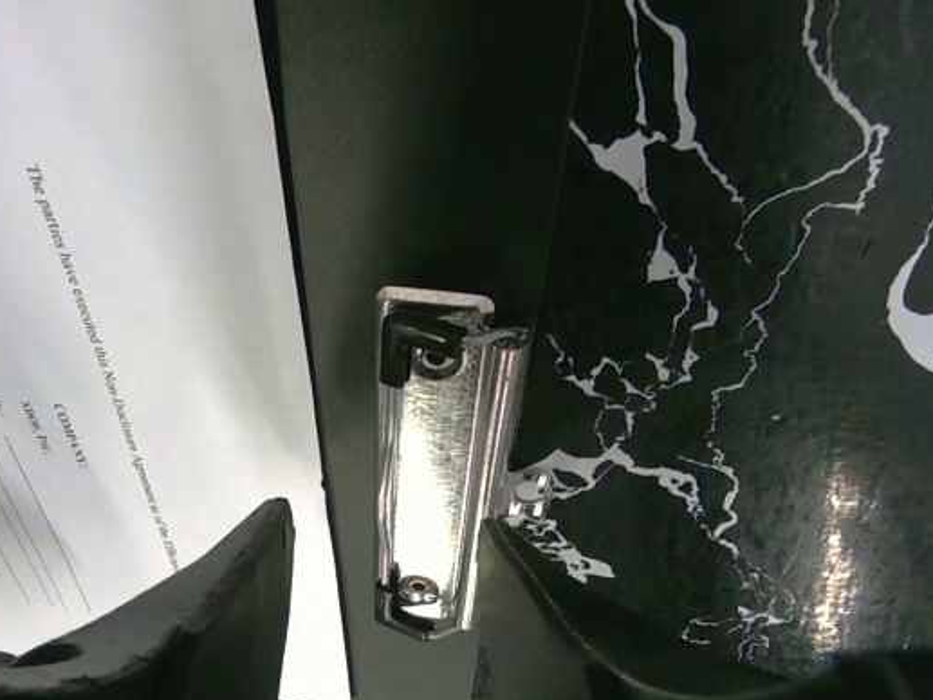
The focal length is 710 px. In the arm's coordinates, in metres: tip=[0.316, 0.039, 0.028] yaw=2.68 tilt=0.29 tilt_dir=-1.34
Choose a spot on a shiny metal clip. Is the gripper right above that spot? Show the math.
Shiny metal clip: at (443, 469)
Spot straight below the gripper: (393, 476)
Gap right in the picture ≈ 0.011 m
Gap up in the picture ≈ 0.002 m
Picture right, in the arm's axes = (cos(yaw), sin(yaw)) = (cos(2.68), sin(2.68)) = (-0.895, 0.445)
Picture up, in the arm's axes = (-sin(yaw), cos(yaw)) = (-0.445, -0.895)
Move = gap right * picture right + gap up * picture up = 0.011 * (-0.895, 0.445) + 0.002 * (-0.445, -0.895) = (-0.011, 0.003) m
Goal = tip + move = (0.316, 0.039) + (-0.011, 0.003) = (0.305, 0.042) m
Length of the move = sqrt((-0.011)^2 + 0.003^2) = 0.011 m
Lined up (within 0.02 m)? 0.011 < 0.02, so yes
